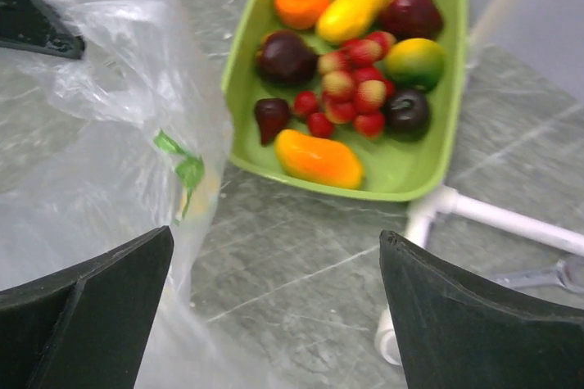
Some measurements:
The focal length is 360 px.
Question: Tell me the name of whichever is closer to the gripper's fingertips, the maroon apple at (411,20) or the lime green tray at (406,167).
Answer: lime green tray

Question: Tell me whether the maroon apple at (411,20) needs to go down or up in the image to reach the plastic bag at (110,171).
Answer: down

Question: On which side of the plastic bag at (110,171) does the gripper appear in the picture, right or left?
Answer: right

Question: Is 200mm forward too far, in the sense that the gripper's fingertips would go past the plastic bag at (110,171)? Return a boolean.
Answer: false

